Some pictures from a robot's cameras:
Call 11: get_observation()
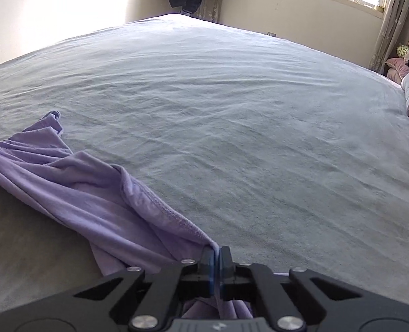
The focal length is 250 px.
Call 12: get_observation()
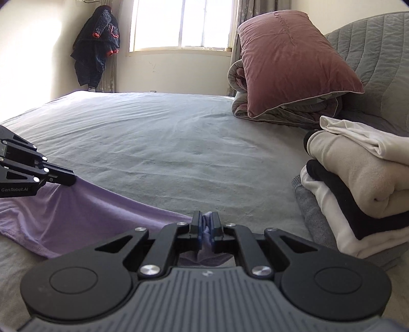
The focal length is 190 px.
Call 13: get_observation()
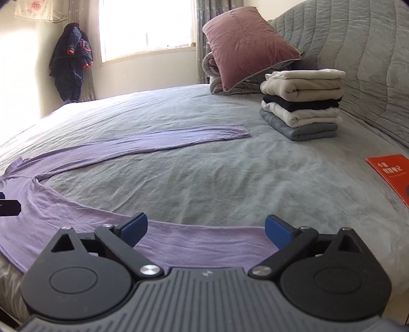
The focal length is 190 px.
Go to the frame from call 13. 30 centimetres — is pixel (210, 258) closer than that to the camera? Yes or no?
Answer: yes
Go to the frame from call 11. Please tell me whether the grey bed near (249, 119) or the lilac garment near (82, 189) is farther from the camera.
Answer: the grey bed
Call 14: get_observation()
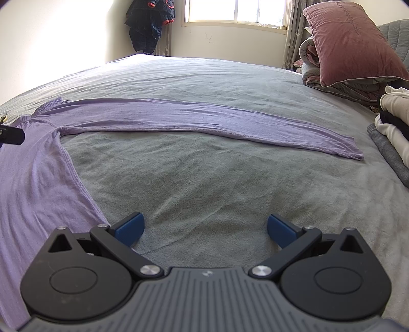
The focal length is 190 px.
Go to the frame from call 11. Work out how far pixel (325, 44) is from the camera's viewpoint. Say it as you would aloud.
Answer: one hundred ninety-four centimetres
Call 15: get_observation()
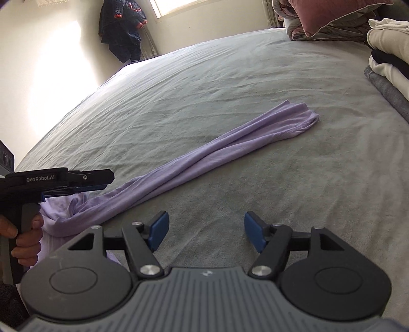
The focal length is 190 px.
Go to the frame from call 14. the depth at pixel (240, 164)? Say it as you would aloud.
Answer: twenty centimetres
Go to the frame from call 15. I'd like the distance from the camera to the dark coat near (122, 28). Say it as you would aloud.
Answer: one hundred seventy-four centimetres
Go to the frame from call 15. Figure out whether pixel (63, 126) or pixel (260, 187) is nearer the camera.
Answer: pixel (260, 187)
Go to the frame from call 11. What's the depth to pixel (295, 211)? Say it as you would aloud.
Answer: twenty-six centimetres
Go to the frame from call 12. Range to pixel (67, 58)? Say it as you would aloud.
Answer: one hundred sixty-four centimetres
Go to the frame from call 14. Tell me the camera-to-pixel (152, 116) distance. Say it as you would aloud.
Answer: thirty-one centimetres
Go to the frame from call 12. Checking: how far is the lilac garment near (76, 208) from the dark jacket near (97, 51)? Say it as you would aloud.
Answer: two hundred fifty centimetres
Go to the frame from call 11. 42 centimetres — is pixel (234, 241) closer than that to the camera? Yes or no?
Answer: yes
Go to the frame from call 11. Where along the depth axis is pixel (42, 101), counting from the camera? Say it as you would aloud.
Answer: forty-four centimetres
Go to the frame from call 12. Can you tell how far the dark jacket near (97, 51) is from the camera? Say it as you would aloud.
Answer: one hundred seventy-three centimetres
